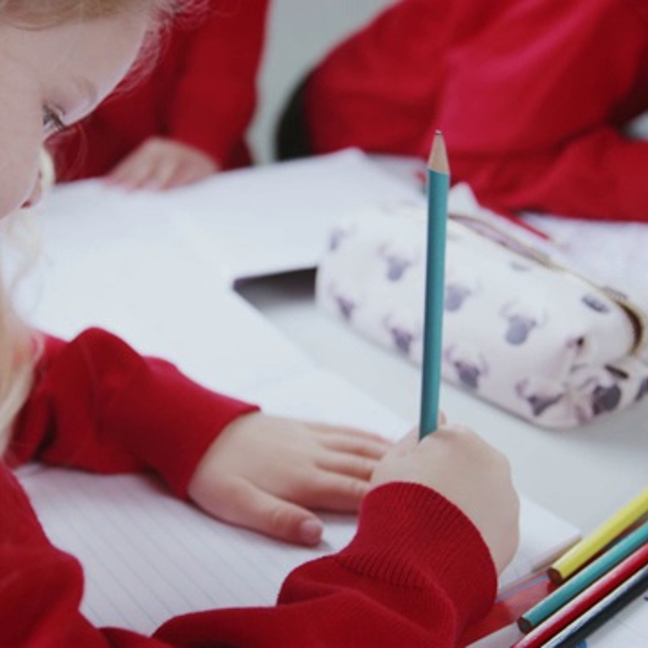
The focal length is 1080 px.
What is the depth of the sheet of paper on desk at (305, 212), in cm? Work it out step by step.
Opposite edges: (184, 235), (419, 189)
Real size ≈ 17.9 cm
Size in the image = √((419 - 184)² + (235 - 189)²) = 239 px
Distance from the camera = focal length · real size / size in the image = 1080 · 17.9 / 239 = 80.9 cm
